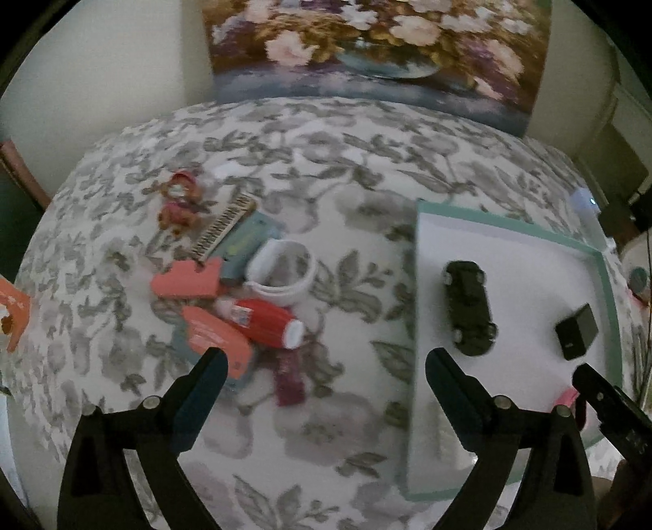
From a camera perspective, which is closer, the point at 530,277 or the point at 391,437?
the point at 391,437

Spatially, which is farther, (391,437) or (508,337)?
(508,337)

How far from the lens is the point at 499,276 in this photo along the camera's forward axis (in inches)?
7.69

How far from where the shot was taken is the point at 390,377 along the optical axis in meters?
0.170

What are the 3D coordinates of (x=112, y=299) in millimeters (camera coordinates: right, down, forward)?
(-235, 21, 203)

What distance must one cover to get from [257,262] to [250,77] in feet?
1.267

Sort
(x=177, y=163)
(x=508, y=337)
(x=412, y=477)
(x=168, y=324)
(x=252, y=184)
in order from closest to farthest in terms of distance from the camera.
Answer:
(x=412, y=477)
(x=508, y=337)
(x=168, y=324)
(x=252, y=184)
(x=177, y=163)

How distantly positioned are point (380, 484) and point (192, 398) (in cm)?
15.1

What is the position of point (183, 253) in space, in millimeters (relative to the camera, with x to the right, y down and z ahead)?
(-142, -26, 222)

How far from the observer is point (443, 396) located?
0.289 ft

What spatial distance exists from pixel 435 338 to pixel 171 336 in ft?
0.726

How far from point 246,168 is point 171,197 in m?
0.095

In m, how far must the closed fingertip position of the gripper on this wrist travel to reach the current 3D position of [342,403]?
0.064

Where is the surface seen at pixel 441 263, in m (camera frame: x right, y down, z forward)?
(0.103, -0.014, 0.203)

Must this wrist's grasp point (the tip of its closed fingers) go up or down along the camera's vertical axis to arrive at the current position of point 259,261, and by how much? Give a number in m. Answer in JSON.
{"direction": "up", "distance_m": 0.048}

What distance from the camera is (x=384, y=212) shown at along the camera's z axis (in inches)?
9.07

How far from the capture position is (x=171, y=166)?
289 millimetres

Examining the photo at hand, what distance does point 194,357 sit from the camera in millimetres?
162

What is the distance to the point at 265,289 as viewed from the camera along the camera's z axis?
6.74 inches

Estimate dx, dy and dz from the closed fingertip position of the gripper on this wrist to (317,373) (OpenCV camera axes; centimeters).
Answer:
(-0.5, 3.3, 4.3)

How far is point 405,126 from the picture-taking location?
0.298 metres

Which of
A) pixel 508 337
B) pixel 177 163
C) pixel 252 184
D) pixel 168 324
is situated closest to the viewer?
pixel 508 337

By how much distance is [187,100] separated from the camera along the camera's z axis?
39.6 cm

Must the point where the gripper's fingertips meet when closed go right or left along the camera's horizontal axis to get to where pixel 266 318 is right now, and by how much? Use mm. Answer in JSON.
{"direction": "left", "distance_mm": 38}

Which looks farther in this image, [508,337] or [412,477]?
[508,337]

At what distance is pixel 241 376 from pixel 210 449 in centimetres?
6.9

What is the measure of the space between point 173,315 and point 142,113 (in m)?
0.602
